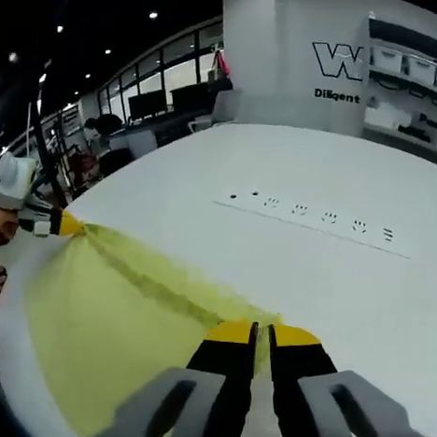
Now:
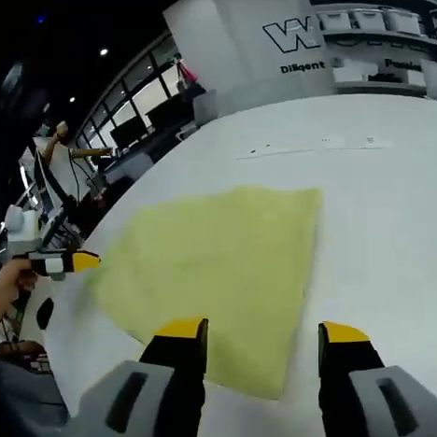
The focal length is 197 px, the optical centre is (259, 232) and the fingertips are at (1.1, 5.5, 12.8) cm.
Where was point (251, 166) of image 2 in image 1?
[224, 221]
